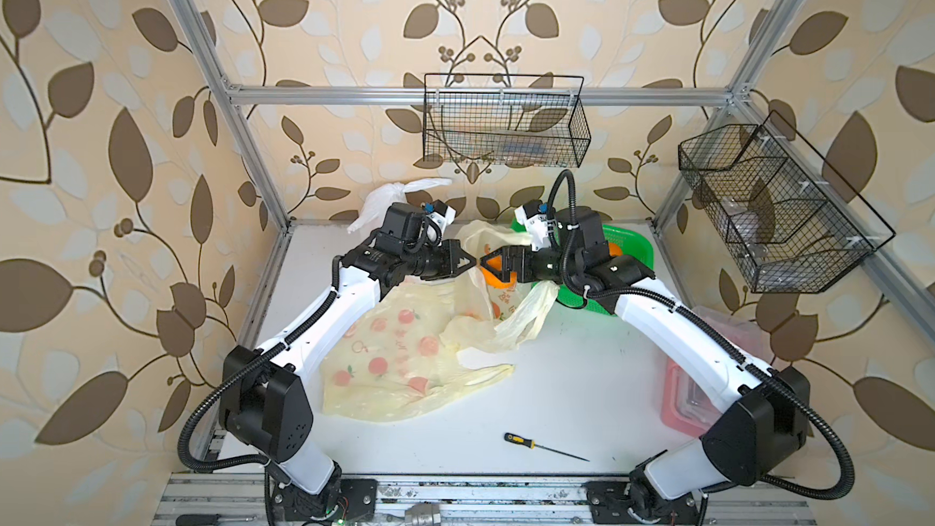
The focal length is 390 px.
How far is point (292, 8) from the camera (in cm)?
81.3
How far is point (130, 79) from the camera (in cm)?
68.3
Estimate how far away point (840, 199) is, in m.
0.684
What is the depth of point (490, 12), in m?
0.810
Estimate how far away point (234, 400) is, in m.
0.453
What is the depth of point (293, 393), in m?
0.436
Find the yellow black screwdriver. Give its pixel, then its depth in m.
(509, 437), 0.820 m
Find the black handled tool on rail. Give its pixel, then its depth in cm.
(212, 519), 72.5 cm
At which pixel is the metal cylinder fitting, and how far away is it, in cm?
(422, 518), 70.0 cm
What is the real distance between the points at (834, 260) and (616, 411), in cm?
51.2
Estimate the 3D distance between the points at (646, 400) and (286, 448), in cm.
76.6
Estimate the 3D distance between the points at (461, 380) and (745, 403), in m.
0.568
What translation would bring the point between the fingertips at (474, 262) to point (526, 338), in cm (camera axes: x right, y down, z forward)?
9.1, 14.0, -6.8
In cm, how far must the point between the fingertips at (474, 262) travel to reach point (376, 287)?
27.1
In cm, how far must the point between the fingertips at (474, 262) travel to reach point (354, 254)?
27.4
